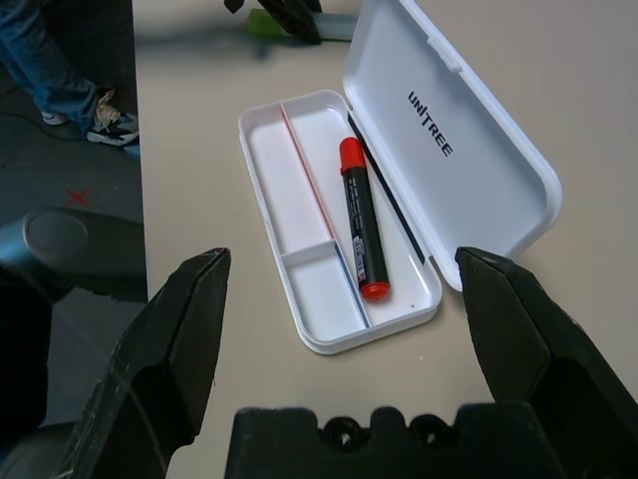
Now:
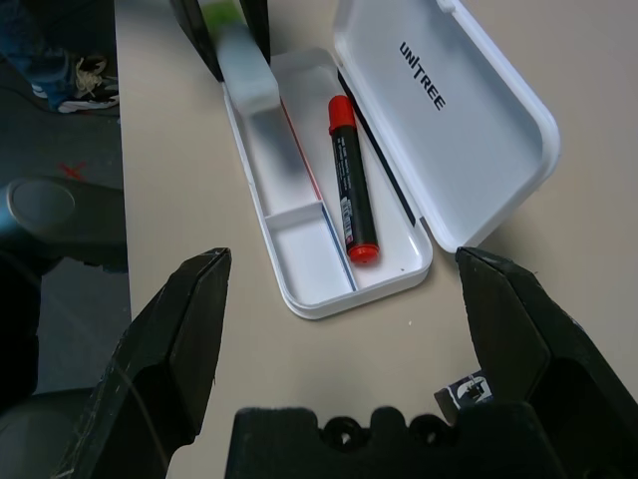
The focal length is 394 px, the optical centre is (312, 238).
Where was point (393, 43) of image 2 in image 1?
[401, 92]
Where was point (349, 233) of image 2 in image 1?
[361, 271]
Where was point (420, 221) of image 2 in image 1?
[429, 259]
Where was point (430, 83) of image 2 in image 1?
[437, 131]
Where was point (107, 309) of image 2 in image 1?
[107, 336]
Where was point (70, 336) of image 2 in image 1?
[69, 363]
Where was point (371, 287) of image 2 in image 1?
[383, 324]
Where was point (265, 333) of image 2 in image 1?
[281, 369]
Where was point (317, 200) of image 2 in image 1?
[330, 238]
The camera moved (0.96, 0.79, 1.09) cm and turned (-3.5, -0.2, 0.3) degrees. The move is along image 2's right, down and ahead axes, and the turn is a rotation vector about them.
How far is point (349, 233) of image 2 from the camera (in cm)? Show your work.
Match in image 1: (361, 271)
Lens distortion: small
Corrected for the turn = (361, 271) rotated by (3.5, 0.2, -0.3) degrees = (362, 247)
Shift in y = 247 - 233 = 14 px
Pixels from centre = 247 - 238 = 9 px
Depth = (focal length · move down - pixels from centre · move ahead) / shift = (394 · 0.79 - 9 · 1.09) / 14 = (311.26 - 9.81) / 14 = 301.45 / 14 = 21.5 cm
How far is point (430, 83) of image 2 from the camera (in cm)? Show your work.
Match in image 1: (437, 131)
Lens distortion: small
Corrected for the turn = (437, 131) rotated by (3.5, 0.2, -0.3) degrees = (440, 104)
Shift in y = 104 - 83 = 21 px
Pixels from centre = 104 - 238 = -134 px
Depth = (focal length · move down - pixels from centre · move ahead) / shift = (394 · 0.79 - (-134) · 1.09) / 21 = (311.26 - (-146.06)) / 21 = 457.32 / 21 = 21.8 cm
